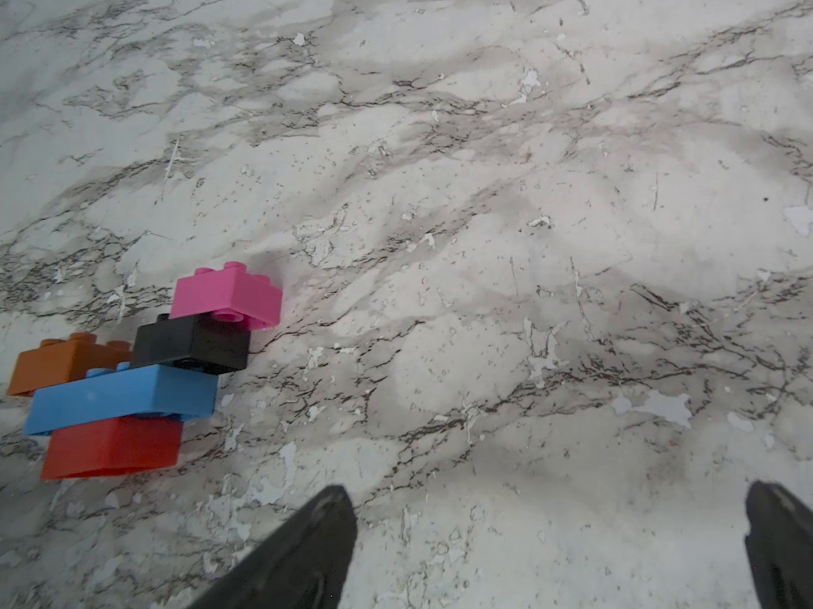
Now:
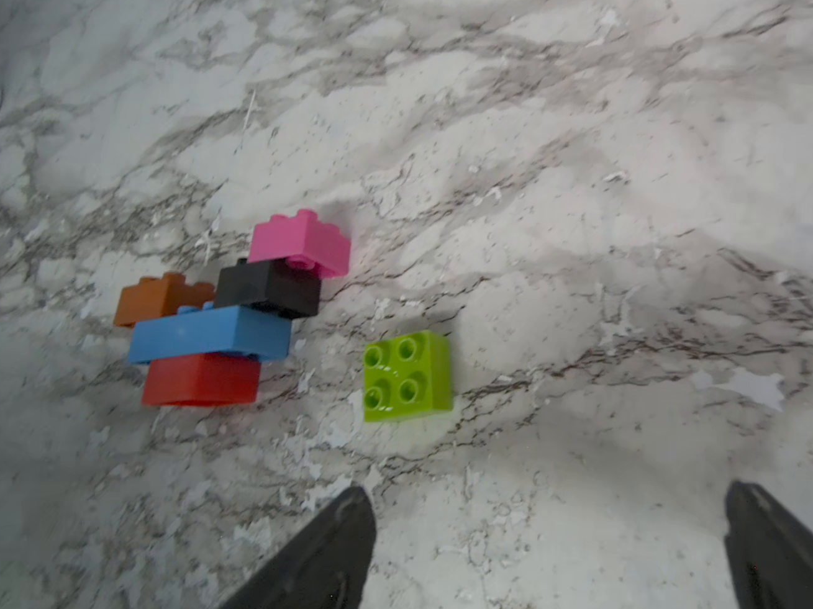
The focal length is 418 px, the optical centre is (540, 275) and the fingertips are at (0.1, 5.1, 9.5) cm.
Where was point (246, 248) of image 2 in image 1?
[168, 302]
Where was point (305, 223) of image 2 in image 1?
[233, 276]
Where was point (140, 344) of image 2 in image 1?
[41, 413]
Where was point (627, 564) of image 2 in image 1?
[560, 587]
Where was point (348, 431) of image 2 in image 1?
[280, 486]
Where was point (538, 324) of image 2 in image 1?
[471, 363]
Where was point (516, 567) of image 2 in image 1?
[455, 604]
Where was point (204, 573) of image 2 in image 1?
out of view
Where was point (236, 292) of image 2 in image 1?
[156, 350]
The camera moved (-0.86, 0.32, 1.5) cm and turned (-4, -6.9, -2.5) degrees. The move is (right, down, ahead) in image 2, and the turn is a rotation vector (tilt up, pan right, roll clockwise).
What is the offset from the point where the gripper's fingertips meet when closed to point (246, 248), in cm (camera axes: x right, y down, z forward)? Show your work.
Match in image 1: (168, 302)
Lens distortion: small, but non-square pixels can throw off triangulation
Estimated depth: about 24.6 cm
Right of the camera = (x - centre x) * depth / focal length = (246 - 540) * 24.6 / 418 = -17.3 cm
Down from the camera = (y - centre y) * depth / focal length = (248 - 275) * 24.6 / 418 = -1.6 cm
From the fingertips = (right, down, depth) - fingertips = (-17.3, -1.6, 24.6) - (0.1, 5.1, 9.5) = (-17.4, -6.7, 15.1) cm
Between the fingers? no
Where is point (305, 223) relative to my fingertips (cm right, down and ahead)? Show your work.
Match in image 1: (233, 276)
Lens distortion: small, but non-square pixels can throw off triangulation
Estimated depth: about 19.9 cm
Right of the camera: about -11.2 cm
Down from the camera: about -2.3 cm
From the fingertips = (right, down, depth) - fingertips = (-11.2, -2.3, 19.9) - (0.1, 5.1, 9.5) = (-11.3, -7.4, 10.4) cm
Between the fingers? no
